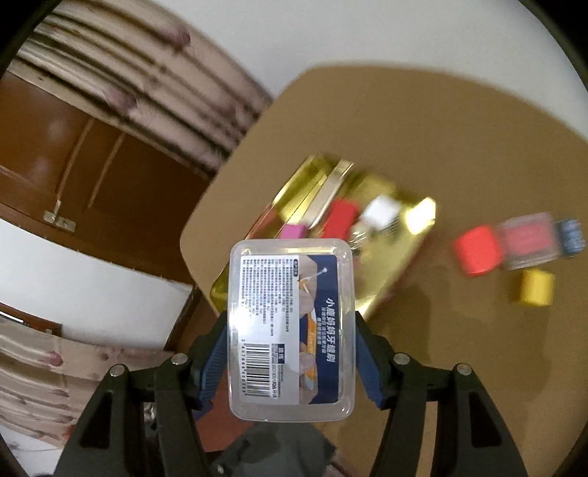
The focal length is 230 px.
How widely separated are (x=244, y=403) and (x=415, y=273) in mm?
214

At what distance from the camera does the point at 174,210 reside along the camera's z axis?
33.41 inches

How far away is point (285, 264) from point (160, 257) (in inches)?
40.03

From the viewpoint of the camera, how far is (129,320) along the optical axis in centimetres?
100.5

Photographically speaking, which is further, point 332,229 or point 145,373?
point 332,229

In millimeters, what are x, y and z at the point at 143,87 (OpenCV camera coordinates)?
(-448, -502, 431)

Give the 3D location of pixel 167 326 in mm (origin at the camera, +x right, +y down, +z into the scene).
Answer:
(-786, 471, 1227)

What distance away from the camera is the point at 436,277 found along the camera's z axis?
8.16 inches

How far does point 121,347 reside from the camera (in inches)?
37.99

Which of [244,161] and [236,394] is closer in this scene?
[236,394]

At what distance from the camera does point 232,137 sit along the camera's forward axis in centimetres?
71.6

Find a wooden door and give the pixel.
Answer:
[73,172]

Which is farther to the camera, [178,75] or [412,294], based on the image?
[178,75]

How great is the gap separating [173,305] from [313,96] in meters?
1.27

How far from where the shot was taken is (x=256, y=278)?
4.17 inches

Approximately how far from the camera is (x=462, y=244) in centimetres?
18.9

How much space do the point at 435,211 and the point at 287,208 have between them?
7.58 inches

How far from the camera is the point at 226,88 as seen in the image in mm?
597

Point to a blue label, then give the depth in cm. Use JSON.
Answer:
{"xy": [290, 326], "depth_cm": 9.9}
